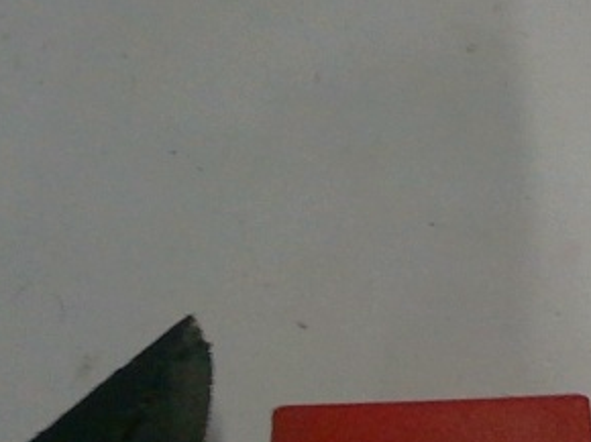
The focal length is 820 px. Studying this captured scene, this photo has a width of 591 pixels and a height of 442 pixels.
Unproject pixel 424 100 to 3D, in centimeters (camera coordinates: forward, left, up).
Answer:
(15.1, -2.4, 2.2)

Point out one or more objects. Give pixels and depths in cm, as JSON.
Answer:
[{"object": "table", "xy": [435, 25], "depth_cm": 16.1}]

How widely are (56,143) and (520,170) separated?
8.4 cm

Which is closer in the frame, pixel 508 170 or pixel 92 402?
pixel 92 402

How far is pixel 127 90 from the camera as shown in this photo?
16.3 cm

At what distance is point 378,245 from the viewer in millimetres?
137

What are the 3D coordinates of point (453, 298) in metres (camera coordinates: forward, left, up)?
(0.129, -0.025, -0.012)

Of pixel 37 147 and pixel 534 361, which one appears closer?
pixel 534 361

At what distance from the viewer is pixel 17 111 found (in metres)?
0.165

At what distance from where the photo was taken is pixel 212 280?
0.138 meters

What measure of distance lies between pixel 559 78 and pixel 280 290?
6.6 cm

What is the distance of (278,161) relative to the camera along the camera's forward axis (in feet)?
0.488

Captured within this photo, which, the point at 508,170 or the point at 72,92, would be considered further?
the point at 72,92

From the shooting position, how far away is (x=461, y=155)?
144 millimetres

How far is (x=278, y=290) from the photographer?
0.444 ft

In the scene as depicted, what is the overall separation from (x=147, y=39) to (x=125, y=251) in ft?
0.161

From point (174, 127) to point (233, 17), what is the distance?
2.9 cm

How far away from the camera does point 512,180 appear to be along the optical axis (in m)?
0.139
